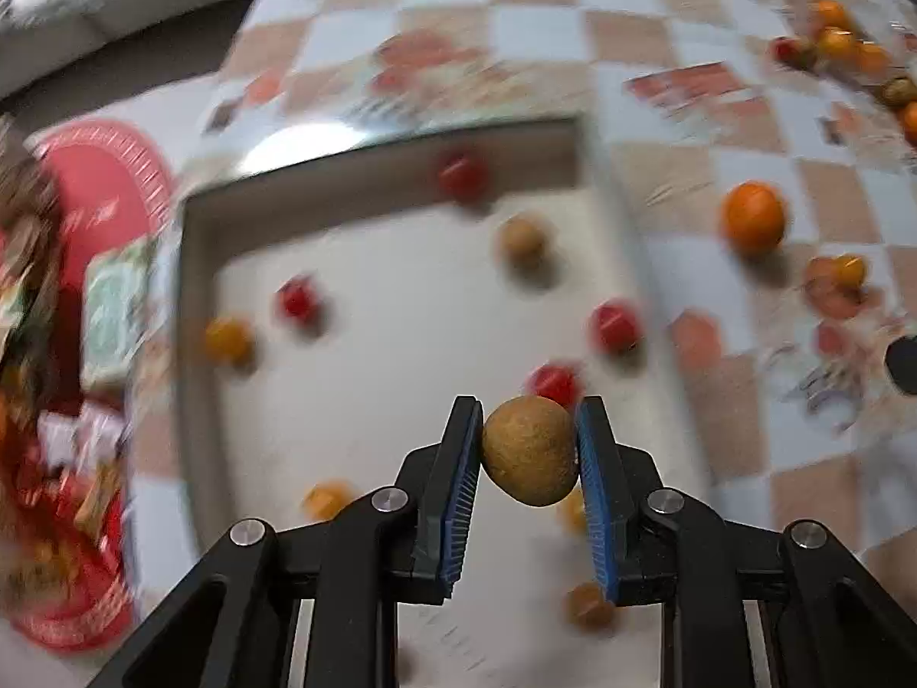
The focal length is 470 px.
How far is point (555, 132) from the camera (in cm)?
22.7
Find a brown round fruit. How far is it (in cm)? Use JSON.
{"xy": [586, 607], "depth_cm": 15.6}
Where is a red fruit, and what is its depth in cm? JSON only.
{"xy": [616, 327], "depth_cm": 20.3}
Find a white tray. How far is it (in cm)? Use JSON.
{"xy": [429, 320], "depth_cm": 21.2}
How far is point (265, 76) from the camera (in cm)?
25.9
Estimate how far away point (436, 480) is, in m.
0.079
